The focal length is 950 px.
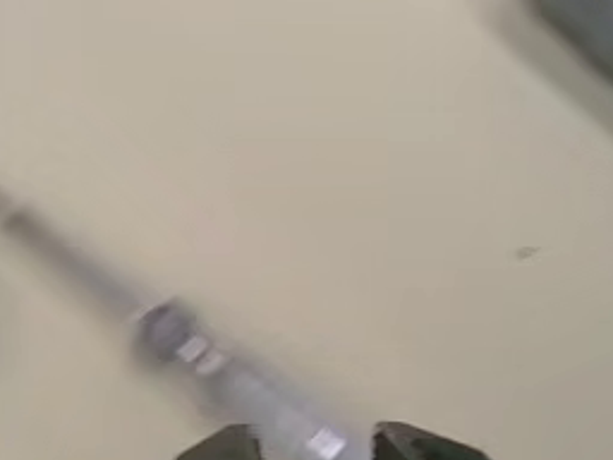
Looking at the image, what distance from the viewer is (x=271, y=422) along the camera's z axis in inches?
6.90

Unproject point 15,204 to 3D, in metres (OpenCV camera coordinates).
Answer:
(-0.061, -0.005, 0.195)

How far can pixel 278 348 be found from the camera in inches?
7.30

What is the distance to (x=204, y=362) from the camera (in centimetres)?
18.1

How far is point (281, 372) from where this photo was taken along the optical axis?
18.2 cm

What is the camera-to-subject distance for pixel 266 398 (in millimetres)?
178

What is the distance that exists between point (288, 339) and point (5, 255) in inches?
2.36

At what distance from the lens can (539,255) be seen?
0.21 metres

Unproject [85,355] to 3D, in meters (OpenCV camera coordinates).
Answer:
(-0.043, 0.024, 0.179)

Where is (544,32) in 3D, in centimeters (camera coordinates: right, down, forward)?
(5.7, -4.7, 24.1)

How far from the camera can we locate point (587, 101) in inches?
9.11

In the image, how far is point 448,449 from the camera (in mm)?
85

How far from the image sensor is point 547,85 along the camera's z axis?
0.763 feet
